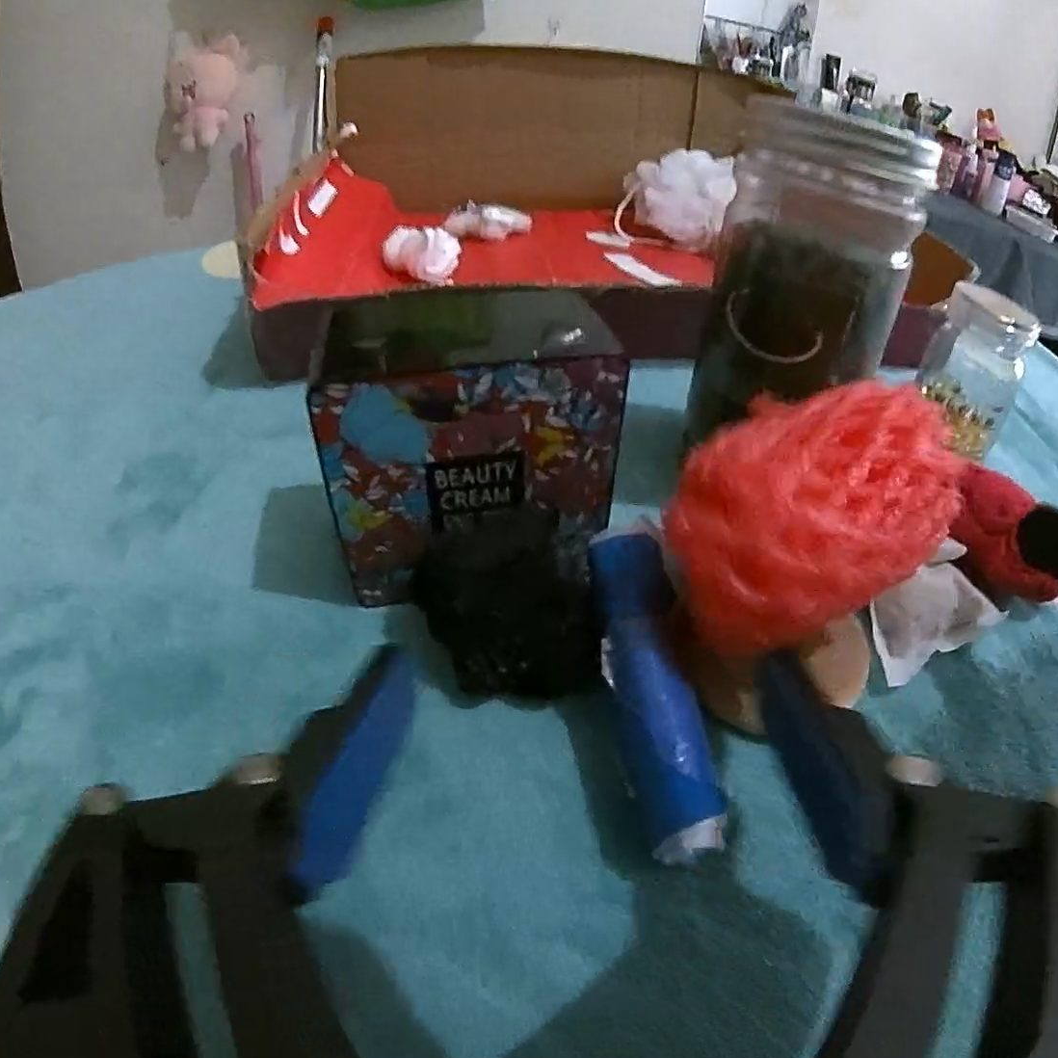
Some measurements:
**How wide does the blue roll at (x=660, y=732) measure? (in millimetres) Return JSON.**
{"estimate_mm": 17}

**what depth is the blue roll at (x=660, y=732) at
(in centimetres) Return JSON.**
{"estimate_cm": 10.6}

